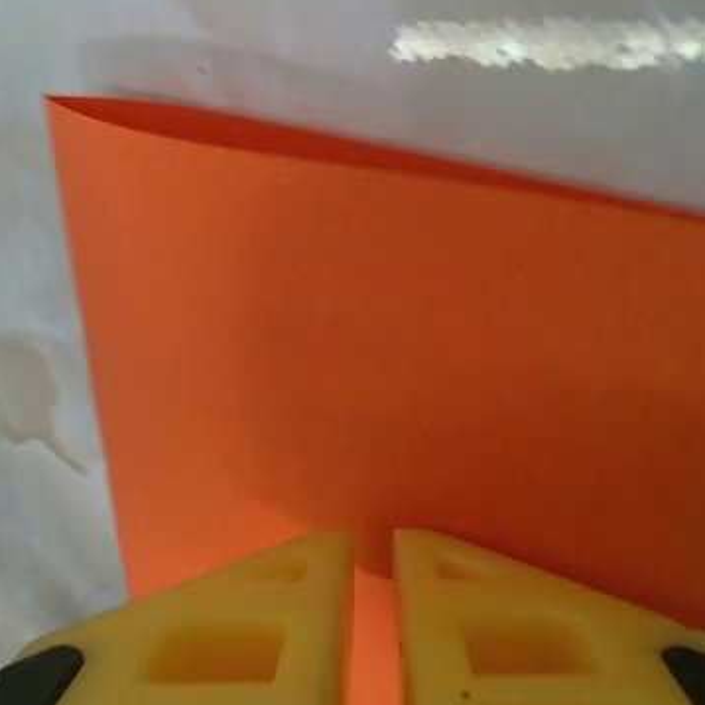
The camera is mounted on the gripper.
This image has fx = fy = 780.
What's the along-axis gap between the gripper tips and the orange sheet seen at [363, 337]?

0.7 cm along the approach axis.

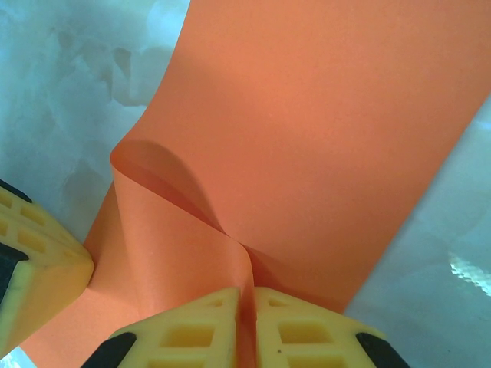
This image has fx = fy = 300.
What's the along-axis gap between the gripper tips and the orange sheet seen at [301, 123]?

2.1 cm along the approach axis.

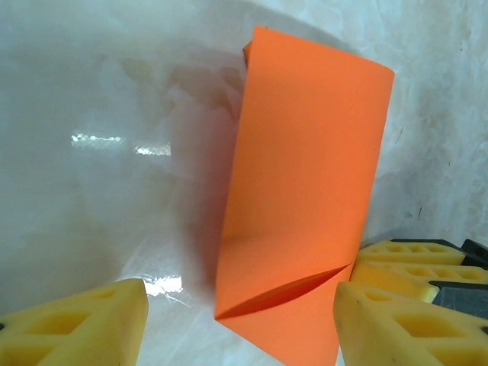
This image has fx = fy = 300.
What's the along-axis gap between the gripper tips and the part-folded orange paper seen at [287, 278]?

2.6 cm along the approach axis.

